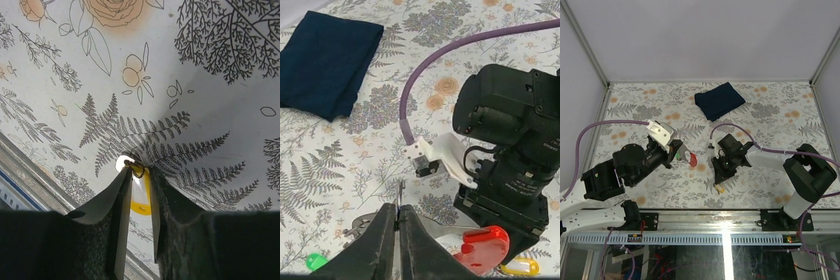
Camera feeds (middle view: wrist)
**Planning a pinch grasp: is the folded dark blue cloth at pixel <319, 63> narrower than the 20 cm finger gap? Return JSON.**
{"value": true}

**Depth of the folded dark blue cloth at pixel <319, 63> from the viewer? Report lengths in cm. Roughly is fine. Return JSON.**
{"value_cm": 62}

